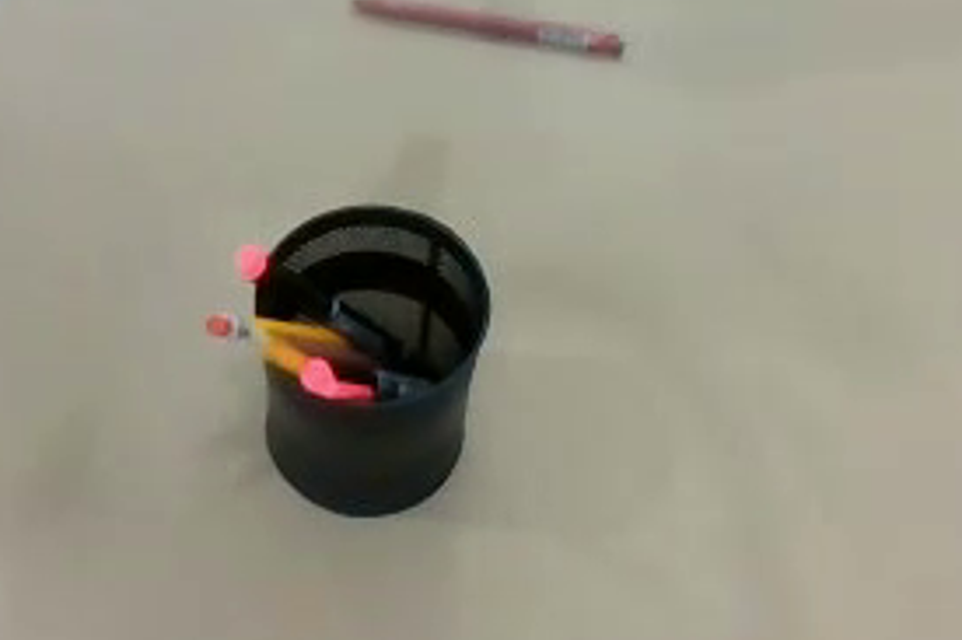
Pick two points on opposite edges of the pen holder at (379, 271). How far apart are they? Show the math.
Physical span ≈ 12.1 cm
Edge pixels: (372, 208), (372, 515)
Apparent span = 515 − 208 = 307 px
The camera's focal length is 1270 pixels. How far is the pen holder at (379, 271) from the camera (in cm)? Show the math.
Depth = focal length × physical span / apparent span = 1270 × 12.1 / 307 = 50.1 cm
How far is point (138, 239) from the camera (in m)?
0.57
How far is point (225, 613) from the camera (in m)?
0.49
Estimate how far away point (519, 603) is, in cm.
49.0
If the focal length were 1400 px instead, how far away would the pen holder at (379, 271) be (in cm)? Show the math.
Depth = focal length × physical span / apparent span = 1400 × 12.1 / 307 = 55.2 cm
